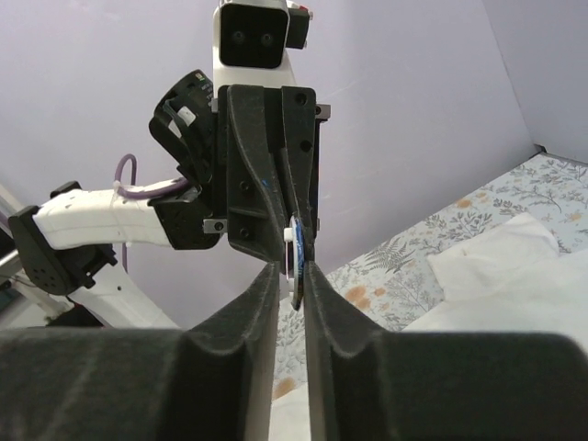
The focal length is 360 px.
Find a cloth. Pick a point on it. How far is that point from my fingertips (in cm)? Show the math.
Where the fingertips would meet: pixel (290, 271), depth ≈ 14.9 cm
Cloth: pixel (480, 264), depth ≈ 58.8 cm
Ahead = object depth − fingertip depth = 58.8 − 14.9 = 43.9 cm
Right of the fingertips ≈ 30.7 cm
Down from the fingertips ≈ 4.6 cm
Distance = √(ahead² + right² + down²) = √(43.9² + 30.7² + 4.6²) = 53.8 cm
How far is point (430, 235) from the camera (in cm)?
72.9
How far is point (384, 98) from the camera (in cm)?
74.8
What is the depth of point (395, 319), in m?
0.592
